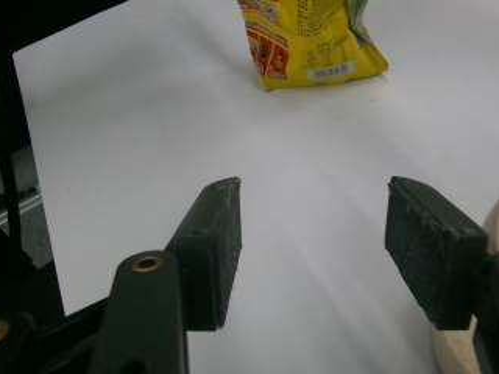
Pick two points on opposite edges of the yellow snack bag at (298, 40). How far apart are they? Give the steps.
Real size: about 8.7 cm
Endpoints: (249, 45), (367, 34)
Size in pixels = sqrt((367 - 249)^2 + (45 - 34)^2) = 119 px
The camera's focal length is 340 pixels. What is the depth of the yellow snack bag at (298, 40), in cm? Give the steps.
Depth = focal length * real size / size in pixels = 340 * 8.7 / 119 = 24.9 cm
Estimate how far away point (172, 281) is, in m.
0.063
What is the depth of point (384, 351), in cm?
15.5
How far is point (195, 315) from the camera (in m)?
0.075
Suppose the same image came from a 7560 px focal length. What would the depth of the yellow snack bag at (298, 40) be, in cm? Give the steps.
Depth = focal length * real size / size in pixels = 7560 * 8.7 / 119 = 552.7 cm
